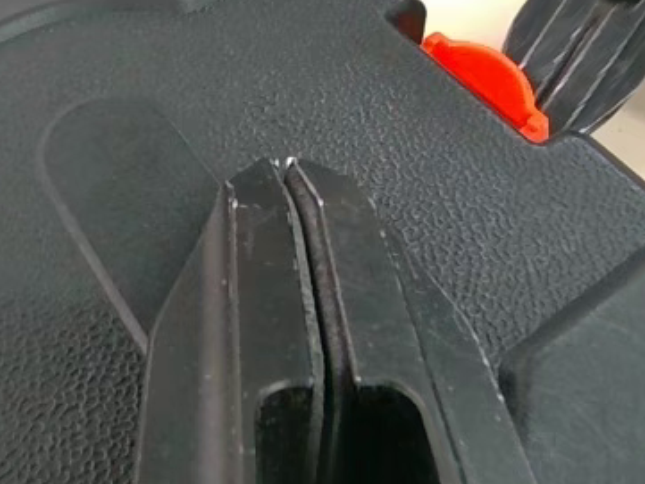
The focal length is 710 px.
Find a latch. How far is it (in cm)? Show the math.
Location: (481, 72)
Edges: (440, 33), (548, 124)
Size in the image = √((548 − 440)² + (124 − 33)²) = 141 px
Actual size ≈ 2.5 cm
Depth = focal length × actual size ÷ size in the image = 710 × 2.5 ÷ 141 = 12.6 cm
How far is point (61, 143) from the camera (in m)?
0.118
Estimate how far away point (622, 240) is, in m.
0.103
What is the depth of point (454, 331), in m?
0.064
